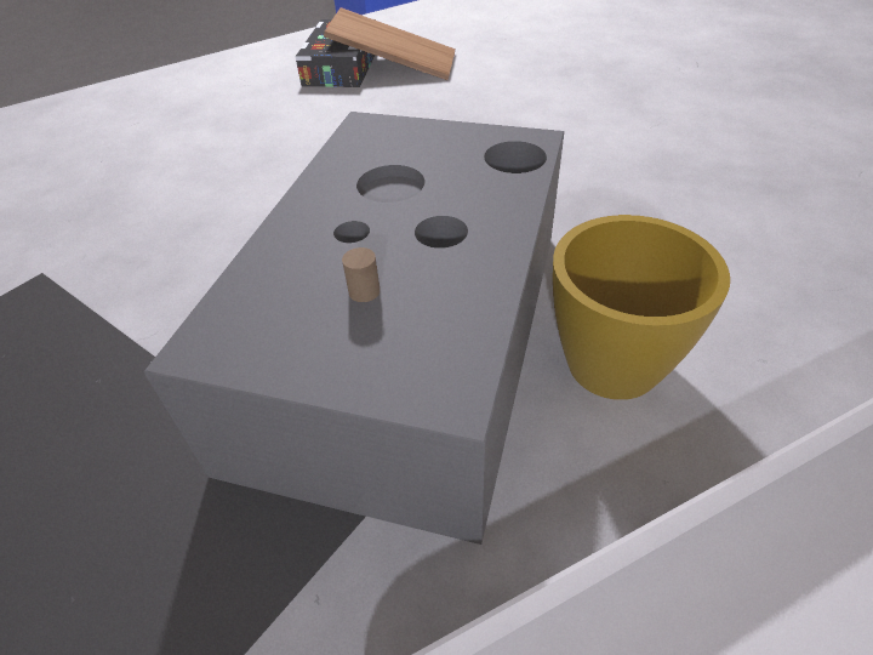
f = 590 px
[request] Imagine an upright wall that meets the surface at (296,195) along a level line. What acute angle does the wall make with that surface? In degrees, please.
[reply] About 90 degrees.
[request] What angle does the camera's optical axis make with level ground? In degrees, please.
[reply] About 46 degrees.
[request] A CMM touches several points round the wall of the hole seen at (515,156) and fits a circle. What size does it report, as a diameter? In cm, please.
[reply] About 3.1 cm.
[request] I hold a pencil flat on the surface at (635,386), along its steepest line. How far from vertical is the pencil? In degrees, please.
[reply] About 17 degrees.
